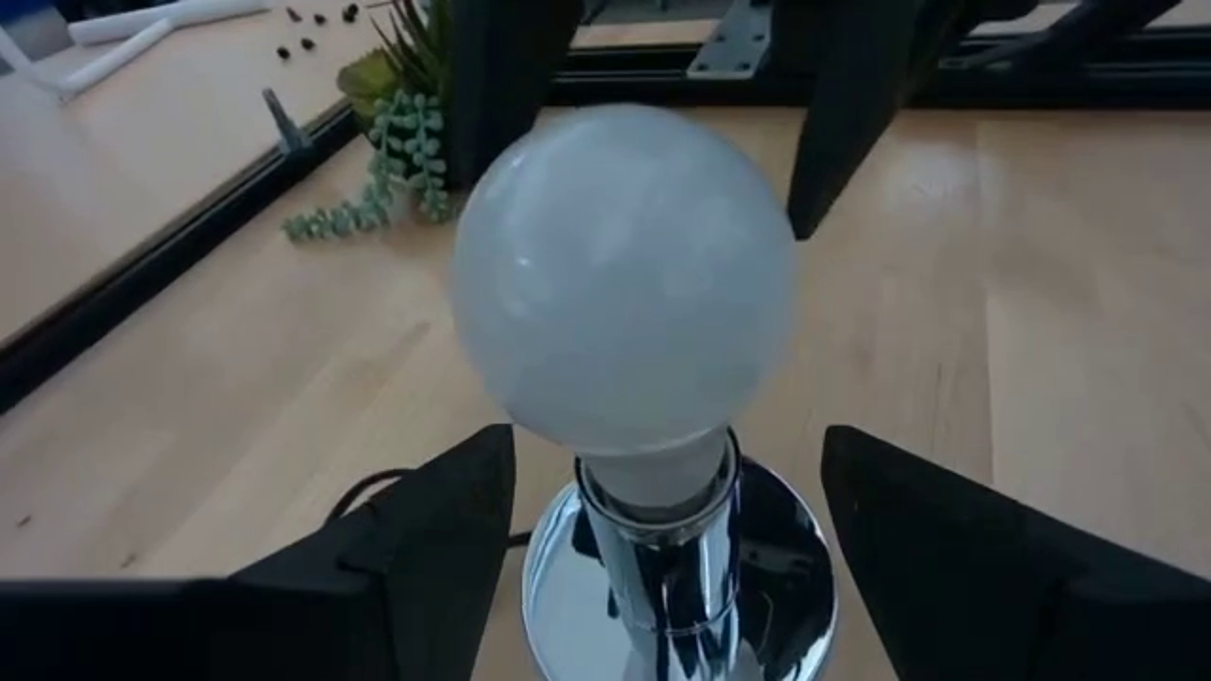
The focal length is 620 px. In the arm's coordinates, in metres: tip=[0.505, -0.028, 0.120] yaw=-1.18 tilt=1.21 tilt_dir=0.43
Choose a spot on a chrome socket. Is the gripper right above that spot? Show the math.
Chrome socket: at (651, 557)
Where the gripper would land: (667, 452)
Offset right in the picture ≈ -0.006 m
Offset up in the picture ≈ 0.009 m (as if seen from straight overhead; perspective puts the point's pixel below the landing spot)
Picture right, in the arm's axes = (cos(yaw), sin(yaw)) = (cos(-1.18), sin(-1.18)) = (0.381, -0.925)
Picture up, in the arm's axes = (-sin(yaw), cos(yaw)) = (0.925, 0.381)
Move = offset right · picture right + offset up · picture up = -0.006 · (0.381, -0.925) + 0.009 · (0.925, 0.381) = (0.006, 0.009) m
Goal = tip + move = (0.505, -0.028) + (0.006, 0.009) = (0.511, -0.019) m
Length of the move = √(0.006² + 0.009²) = 0.011 m
Lined up (within 0.02 m)? 0.011 < 0.02, so yes
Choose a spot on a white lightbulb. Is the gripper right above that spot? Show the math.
White lightbulb: at (625, 284)
Where the gripper would land: (667, 452)
Offset right in the picture ≈ -0.004 m
Offset up in the picture ≈ -0.003 m
Picture right, in the arm's axes = (cos(yaw), sin(yaw)) = (cos(-1.18), sin(-1.18)) = (0.381, -0.925)
Picture up, in the arm's axes = (-sin(yaw), cos(yaw)) = (0.925, 0.381)
Move = offset right · picture right + offset up · picture up = -0.004 · (0.381, -0.925) + (-0.003) · (0.925, 0.381) = (-0.004, 0.003) m
Goal = tip + move = (0.505, -0.028) + (-0.004, 0.003) = (0.501, -0.025) m
Length of the move = √((-0.004)² + 0.003²) = 0.005 m
Lined up (within 0.02 m)? 0.005 < 0.02, so yes
